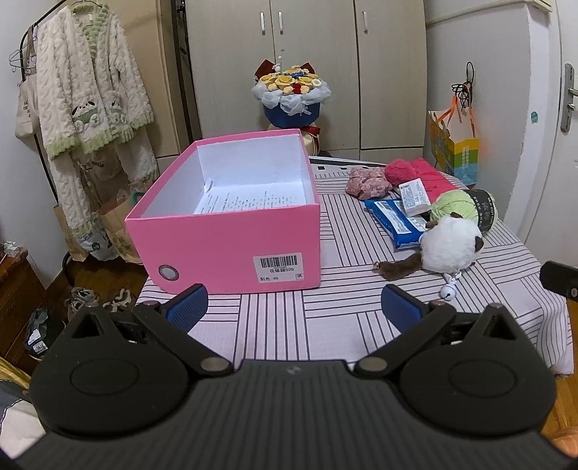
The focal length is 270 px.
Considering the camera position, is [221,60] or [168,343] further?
[221,60]

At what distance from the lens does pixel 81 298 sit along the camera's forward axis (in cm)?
104.0

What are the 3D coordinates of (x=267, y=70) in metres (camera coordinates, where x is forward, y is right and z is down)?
(0.863, -0.087, -0.553)

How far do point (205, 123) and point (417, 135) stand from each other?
1001mm

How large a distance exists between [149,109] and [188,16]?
18.17 inches

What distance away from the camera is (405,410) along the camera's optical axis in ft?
0.135

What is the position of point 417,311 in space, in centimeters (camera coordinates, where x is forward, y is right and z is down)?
(9.8, 5.2, 3.6)

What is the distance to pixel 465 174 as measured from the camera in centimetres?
80.5

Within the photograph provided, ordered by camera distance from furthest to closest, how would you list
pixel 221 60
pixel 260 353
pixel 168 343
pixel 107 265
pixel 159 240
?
pixel 107 265, pixel 221 60, pixel 159 240, pixel 260 353, pixel 168 343

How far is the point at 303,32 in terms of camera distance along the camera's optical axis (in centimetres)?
91.0

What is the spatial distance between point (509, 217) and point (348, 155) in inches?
30.31

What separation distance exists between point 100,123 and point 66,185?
0.271 meters

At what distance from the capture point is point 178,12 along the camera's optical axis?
91.8 centimetres

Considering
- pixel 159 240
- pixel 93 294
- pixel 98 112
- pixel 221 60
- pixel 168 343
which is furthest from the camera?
pixel 93 294

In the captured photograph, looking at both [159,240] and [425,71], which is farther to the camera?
[425,71]

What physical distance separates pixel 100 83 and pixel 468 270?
4.216 feet

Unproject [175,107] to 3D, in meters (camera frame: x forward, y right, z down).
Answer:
(1.150, -0.573, -0.570)

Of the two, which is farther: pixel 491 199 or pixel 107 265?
pixel 107 265

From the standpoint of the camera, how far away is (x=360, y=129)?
1.154 m

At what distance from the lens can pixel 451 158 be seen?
800mm

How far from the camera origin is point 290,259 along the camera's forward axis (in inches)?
10.80

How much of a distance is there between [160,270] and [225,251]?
9.1 cm

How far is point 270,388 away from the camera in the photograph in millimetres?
50
